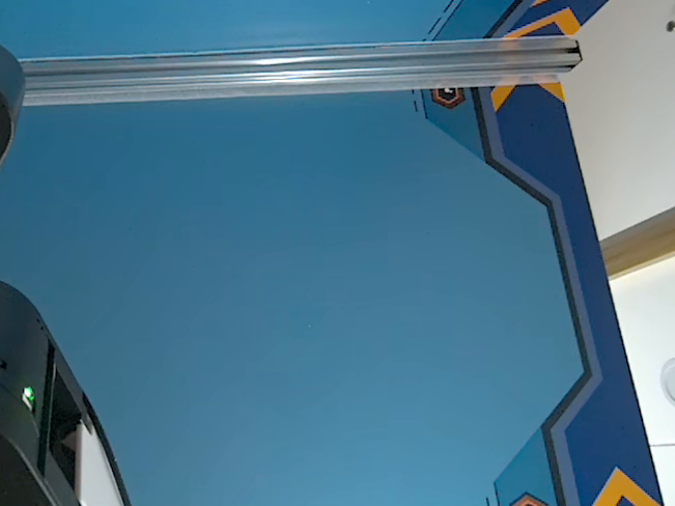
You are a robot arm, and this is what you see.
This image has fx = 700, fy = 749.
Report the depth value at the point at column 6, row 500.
0.185 meters

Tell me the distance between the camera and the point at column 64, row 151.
0.874 meters

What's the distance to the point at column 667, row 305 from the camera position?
2.606 meters

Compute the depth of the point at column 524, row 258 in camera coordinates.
1.017 meters

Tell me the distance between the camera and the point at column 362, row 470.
0.888 meters

